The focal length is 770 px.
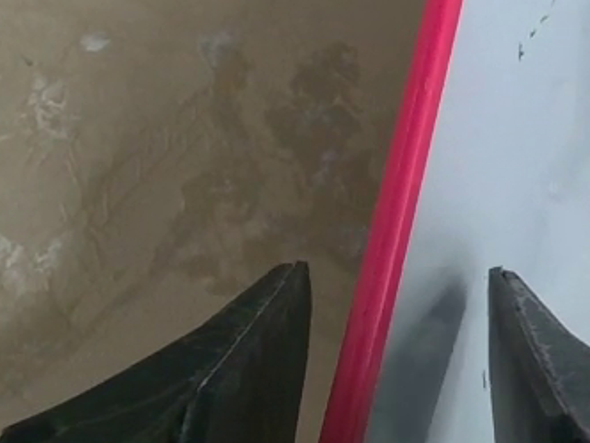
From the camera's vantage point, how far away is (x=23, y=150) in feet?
0.962

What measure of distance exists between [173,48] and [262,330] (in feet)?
0.743

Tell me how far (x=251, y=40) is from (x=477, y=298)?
0.650ft

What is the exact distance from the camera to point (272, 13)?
13.26 inches

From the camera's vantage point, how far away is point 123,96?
30.9 centimetres

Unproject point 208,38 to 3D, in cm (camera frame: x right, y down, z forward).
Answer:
(-3.5, -7.6, 32.5)

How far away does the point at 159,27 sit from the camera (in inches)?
12.49

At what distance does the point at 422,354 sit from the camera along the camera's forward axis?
0.470 ft

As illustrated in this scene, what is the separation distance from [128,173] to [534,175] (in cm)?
16.7

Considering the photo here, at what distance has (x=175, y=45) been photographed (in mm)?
318

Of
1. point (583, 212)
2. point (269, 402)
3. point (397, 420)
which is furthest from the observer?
point (583, 212)

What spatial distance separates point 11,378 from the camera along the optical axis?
0.283 metres

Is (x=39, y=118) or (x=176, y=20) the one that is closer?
(x=39, y=118)

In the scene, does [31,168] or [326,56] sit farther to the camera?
[326,56]

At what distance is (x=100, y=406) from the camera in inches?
3.49

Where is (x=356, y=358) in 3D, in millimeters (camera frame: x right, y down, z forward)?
(11, 22, 127)

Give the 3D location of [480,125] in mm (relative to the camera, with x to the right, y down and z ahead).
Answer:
(40, -21, 161)

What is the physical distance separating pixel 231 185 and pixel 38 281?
0.258 ft

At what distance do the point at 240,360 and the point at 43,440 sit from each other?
0.098ft

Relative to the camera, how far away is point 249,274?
12.52 inches

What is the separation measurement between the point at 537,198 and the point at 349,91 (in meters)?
0.162

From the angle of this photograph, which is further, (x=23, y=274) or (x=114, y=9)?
(x=114, y=9)

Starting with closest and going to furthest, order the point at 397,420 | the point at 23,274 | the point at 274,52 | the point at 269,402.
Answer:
the point at 269,402 → the point at 397,420 → the point at 23,274 → the point at 274,52
